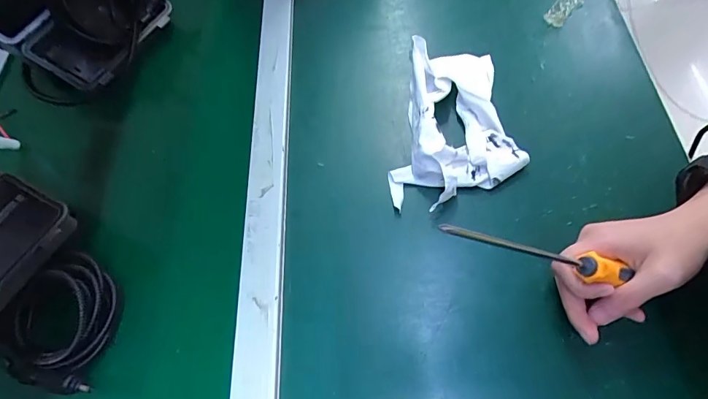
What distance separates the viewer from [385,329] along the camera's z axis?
36.4cm

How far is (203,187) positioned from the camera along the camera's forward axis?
0.763 meters

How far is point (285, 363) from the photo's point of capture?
1.179ft

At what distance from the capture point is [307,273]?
1.284 ft

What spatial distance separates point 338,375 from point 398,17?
40.6 centimetres

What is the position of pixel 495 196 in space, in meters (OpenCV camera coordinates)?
(0.136, -0.003, 0.394)

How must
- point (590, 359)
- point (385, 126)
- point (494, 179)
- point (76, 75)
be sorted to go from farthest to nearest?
point (76, 75) > point (385, 126) > point (494, 179) > point (590, 359)

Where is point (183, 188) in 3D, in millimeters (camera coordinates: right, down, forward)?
(-307, -20, 741)

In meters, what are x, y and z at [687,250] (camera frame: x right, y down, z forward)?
(0.237, 0.036, 0.292)

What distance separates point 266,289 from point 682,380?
347mm

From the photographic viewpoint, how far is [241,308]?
38.1 centimetres

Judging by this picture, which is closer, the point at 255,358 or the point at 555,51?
the point at 255,358

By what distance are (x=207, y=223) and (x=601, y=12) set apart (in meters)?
0.691

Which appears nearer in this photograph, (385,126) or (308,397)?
(308,397)

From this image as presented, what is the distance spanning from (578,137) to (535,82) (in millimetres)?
76

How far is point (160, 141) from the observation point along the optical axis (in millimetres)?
680

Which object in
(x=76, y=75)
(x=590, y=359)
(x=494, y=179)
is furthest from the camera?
(x=76, y=75)

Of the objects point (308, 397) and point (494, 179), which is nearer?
point (308, 397)

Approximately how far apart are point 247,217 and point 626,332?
13.87 inches

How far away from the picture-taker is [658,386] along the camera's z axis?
318mm

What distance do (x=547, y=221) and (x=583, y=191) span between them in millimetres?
47

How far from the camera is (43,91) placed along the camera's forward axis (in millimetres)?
586

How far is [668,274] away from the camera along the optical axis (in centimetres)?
29.0
